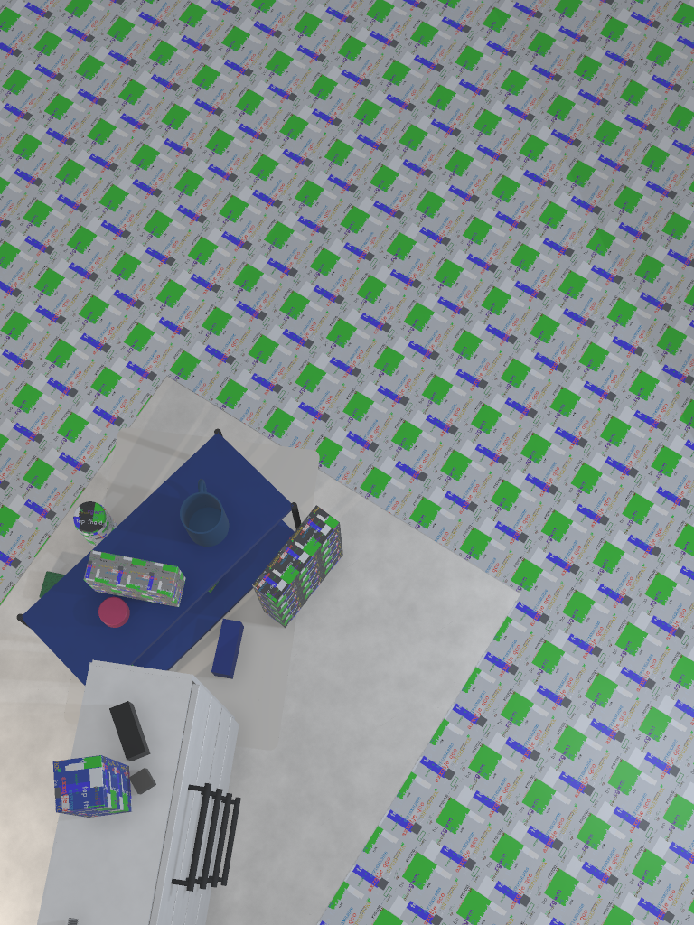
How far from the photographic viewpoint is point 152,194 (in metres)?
3.909

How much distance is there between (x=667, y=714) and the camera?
3.442 m

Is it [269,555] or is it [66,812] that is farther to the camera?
[269,555]

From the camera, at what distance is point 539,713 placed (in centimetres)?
345.0

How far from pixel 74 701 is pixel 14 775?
0.603 ft

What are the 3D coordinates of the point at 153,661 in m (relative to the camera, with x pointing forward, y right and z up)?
(2.695, -0.394, -0.405)

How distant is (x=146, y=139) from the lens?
396.2cm

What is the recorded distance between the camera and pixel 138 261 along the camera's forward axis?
3.847 m

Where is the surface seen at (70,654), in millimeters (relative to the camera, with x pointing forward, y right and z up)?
(2434, -507, -352)

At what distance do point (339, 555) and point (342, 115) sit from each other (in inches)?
68.95

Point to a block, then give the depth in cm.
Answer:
(228, 649), 265.7 cm

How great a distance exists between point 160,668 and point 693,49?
2562 millimetres

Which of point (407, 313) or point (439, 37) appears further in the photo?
point (439, 37)

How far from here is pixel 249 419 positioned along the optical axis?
3.700 meters

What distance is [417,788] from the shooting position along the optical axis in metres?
3.402

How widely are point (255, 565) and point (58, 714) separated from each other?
49.7 centimetres

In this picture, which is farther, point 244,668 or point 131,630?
point 244,668

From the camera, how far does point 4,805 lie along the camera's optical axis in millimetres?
2635
